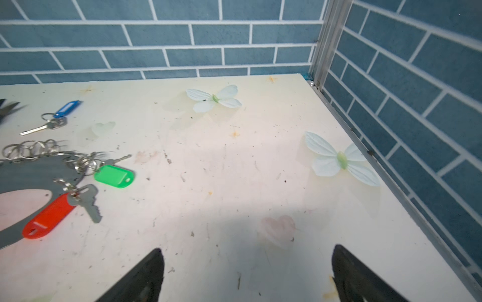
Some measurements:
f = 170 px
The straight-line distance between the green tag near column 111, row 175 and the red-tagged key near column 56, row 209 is 5.5 cm.
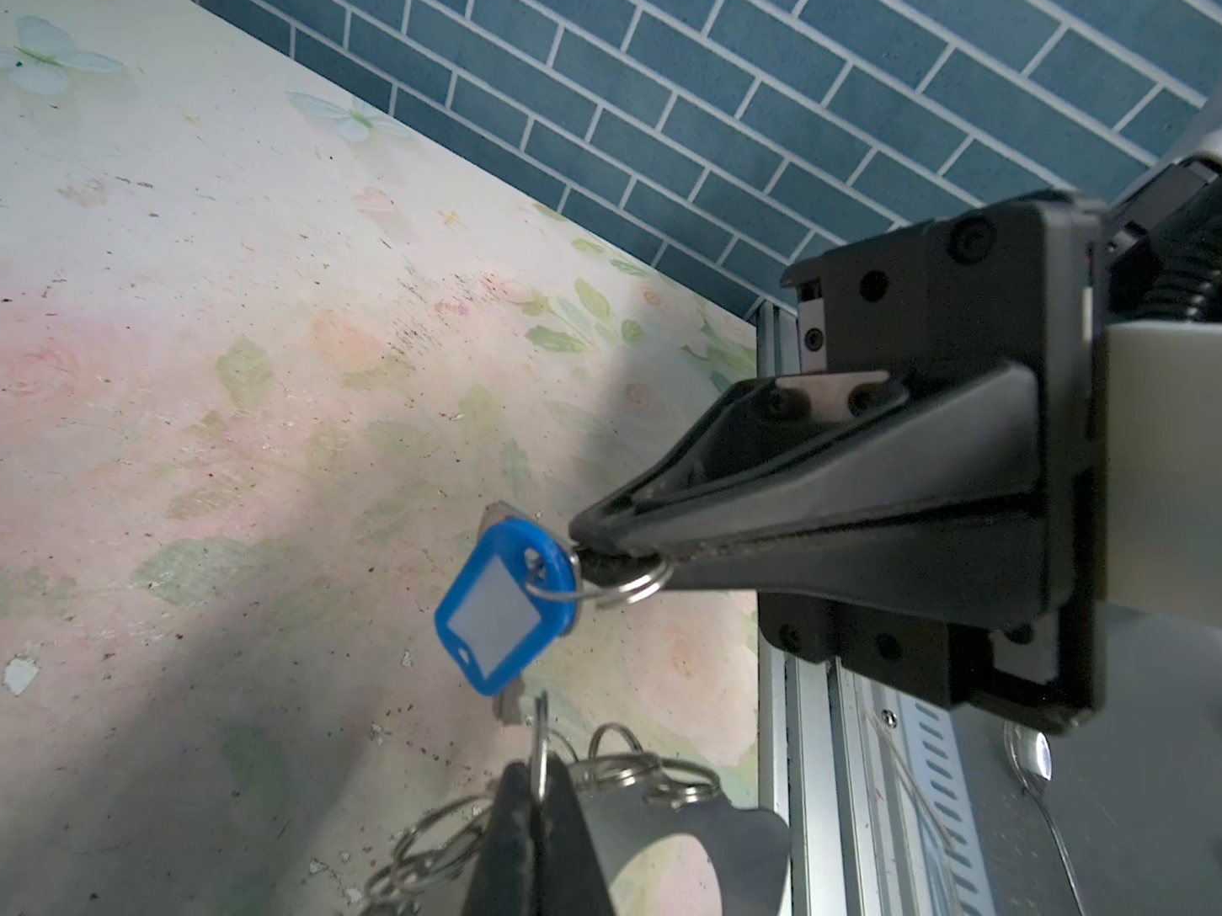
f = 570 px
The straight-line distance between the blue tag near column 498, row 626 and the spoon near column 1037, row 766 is 42.7 cm.
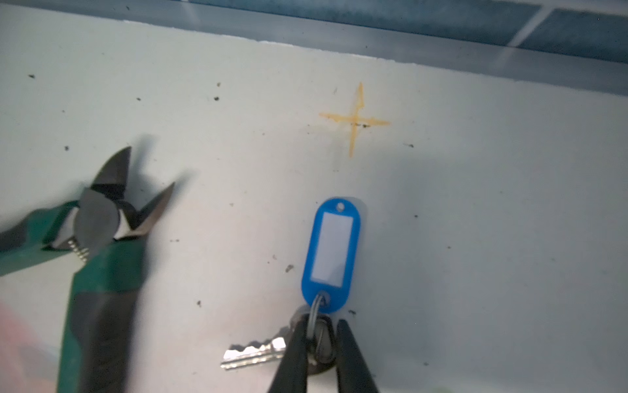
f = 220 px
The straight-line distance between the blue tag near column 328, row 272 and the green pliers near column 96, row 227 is 10.6 cm.
